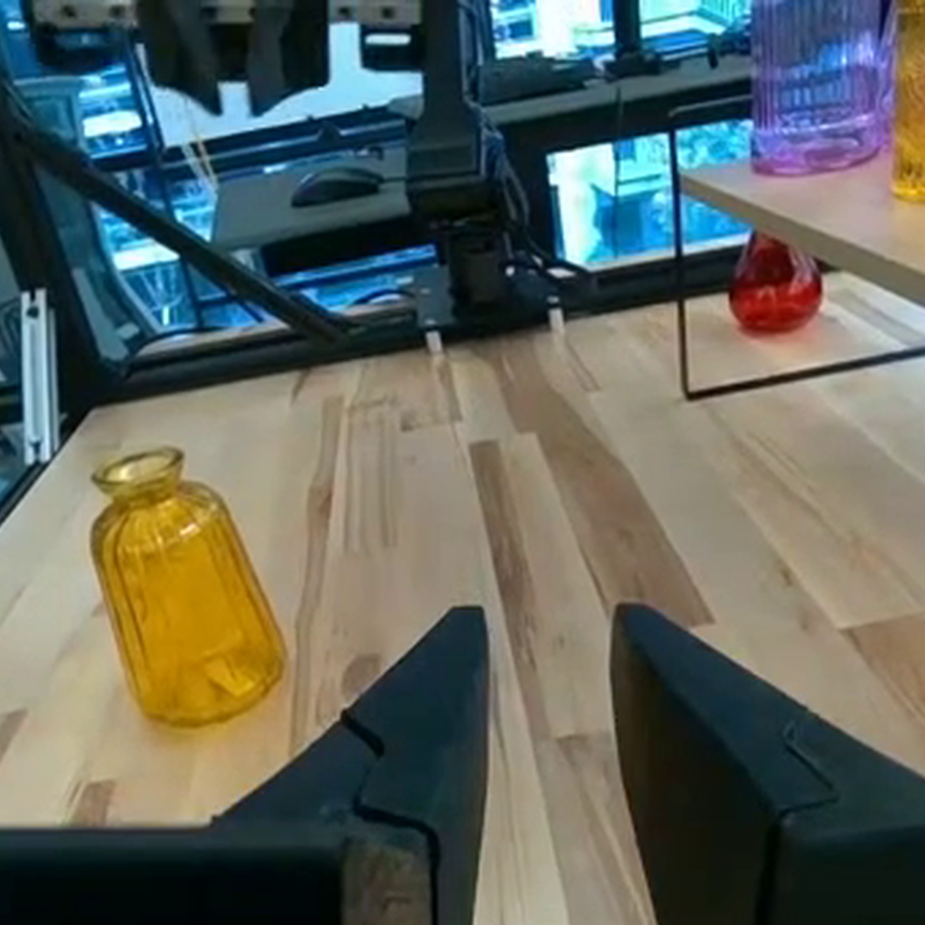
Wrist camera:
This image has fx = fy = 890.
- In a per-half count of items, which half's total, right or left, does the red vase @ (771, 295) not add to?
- Left.
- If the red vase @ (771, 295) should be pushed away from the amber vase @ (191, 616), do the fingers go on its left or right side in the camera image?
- Left.
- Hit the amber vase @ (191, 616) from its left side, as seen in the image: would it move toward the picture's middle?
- Yes.
